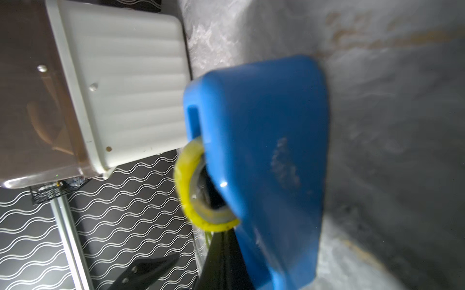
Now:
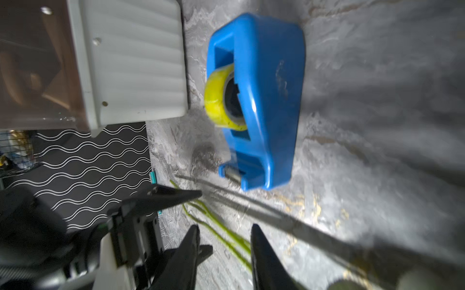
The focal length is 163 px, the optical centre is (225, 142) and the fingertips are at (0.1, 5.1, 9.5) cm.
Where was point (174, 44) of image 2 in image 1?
[177, 68]
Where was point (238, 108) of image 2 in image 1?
[220, 198]
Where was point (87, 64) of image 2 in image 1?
[86, 113]
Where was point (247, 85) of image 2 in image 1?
[222, 186]
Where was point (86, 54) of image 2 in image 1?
[84, 105]
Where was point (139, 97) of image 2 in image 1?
[143, 135]
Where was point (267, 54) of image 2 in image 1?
[252, 138]
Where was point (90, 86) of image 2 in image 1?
[92, 135]
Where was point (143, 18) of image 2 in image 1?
[140, 48]
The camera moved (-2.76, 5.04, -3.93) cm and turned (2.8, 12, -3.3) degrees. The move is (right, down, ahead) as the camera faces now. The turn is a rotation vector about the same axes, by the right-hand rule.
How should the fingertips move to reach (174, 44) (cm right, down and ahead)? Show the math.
Match in image 1: (177, 68)
Lens distortion: small
Without the rotation = (177, 68) rotated by (-2.8, -12, 3.3) degrees = (143, 68)
Disparity in x = 143 - 174 = -31 px
Pixels from centre = 143 - 225 = -82 px
Depth = (focal length * move right - pixels from centre * move ahead) / disparity = (163 * (-2.76) - (-82) * (-3.93)) / (-31) = (-449.88 - 322.26) / (-31) = -772.14 / (-31) = 24.9 cm
Right of the camera: about -7.7 cm
Down from the camera: about -14.0 cm
From the fingertips = (right, down, depth) - fingertips = (-7.7, -14.0, 24.9) - (0.1, 5.1, 9.5) = (-7.8, -19.1, 15.4) cm
Would closing now pinch that exact spot? no
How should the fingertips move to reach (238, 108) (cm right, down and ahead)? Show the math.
Match in image 1: (220, 198)
Lens distortion: small
Without the rotation = (220, 198) rotated by (-2.8, -12, 3.3) degrees = (181, 208)
Disparity in y = 208 - 108 = 100 px
Pixels from centre = 208 - 142 = 66 px
Depth = (focal length * move down - pixels from centre * move ahead) / disparity = (163 * 5.04 - 66 * (-3.93)) / 100 = (821.52 - (-259.38)) / 100 = 1080.9 / 100 = 10.8 cm
Right of the camera: about 0.9 cm
Down from the camera: about -2.1 cm
From the fingertips = (right, down, depth) - fingertips = (0.9, -2.1, 10.8) - (0.1, 5.1, 9.5) = (0.8, -7.2, 1.3) cm
Would closing now pinch that exact spot? no
